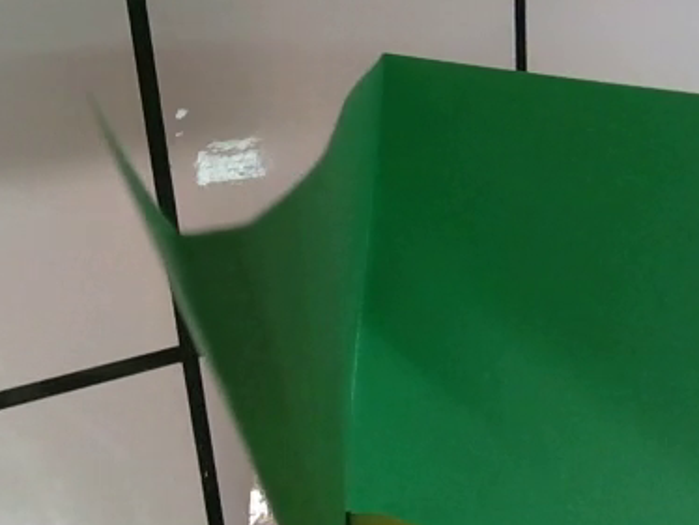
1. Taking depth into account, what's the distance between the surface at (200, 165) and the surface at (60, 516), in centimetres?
8 cm
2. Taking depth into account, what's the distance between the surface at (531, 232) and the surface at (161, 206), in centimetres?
8 cm
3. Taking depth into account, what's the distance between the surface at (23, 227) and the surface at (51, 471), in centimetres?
5 cm
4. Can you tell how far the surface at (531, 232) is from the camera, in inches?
The surface at (531, 232) sits about 7 in away.
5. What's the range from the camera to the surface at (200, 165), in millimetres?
Estimated at 159 mm.
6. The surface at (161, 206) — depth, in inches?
About 6 in.
